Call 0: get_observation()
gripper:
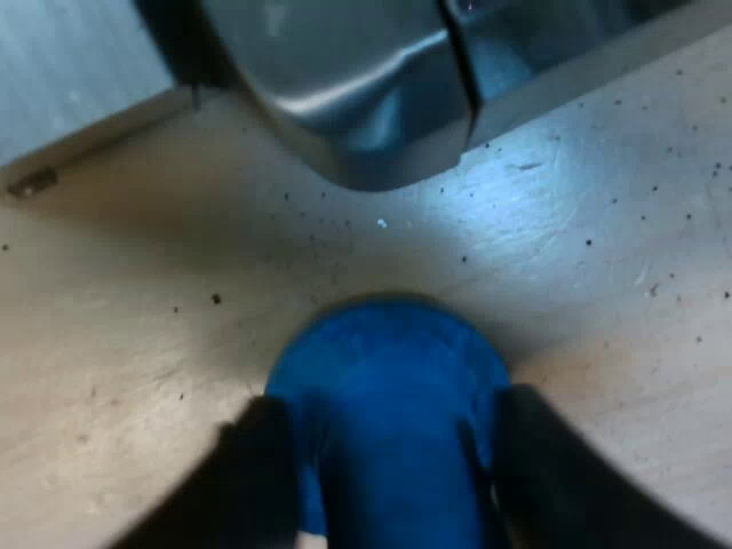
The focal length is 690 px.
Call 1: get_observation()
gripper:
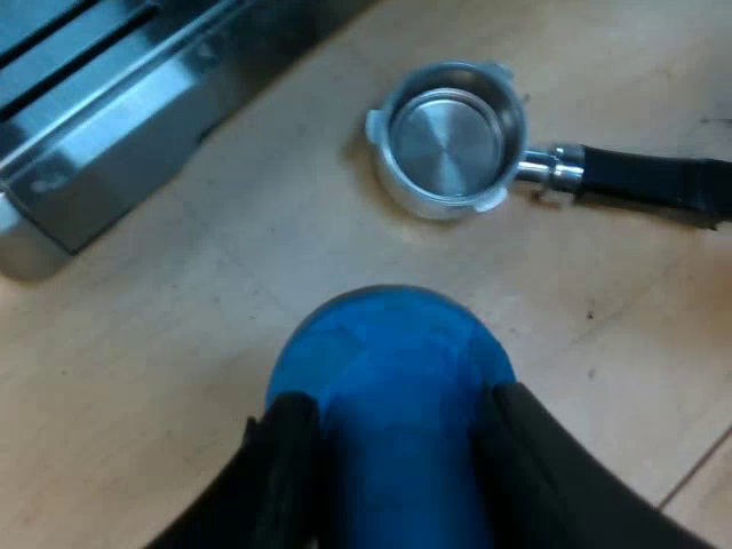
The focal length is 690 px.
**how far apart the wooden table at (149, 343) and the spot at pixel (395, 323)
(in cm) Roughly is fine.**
about 19 cm

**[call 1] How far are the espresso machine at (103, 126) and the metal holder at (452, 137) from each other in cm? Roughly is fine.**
about 14 cm

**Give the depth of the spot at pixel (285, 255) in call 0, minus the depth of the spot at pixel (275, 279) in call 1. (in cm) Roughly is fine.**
-16 cm

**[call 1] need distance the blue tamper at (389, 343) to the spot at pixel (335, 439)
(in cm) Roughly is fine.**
about 2 cm

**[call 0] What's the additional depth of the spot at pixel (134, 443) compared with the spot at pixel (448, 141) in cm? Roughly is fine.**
about 5 cm

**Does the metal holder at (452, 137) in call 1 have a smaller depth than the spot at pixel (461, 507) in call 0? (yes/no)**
no

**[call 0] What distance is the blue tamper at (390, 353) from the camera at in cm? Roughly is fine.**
about 12 cm

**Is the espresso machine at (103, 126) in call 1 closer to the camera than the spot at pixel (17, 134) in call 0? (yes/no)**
no

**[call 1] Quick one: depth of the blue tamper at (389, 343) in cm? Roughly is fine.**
about 12 cm

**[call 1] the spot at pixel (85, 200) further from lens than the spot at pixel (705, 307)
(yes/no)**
no

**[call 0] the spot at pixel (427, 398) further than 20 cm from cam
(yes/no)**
no

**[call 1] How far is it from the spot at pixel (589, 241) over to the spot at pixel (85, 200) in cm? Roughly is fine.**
about 22 cm

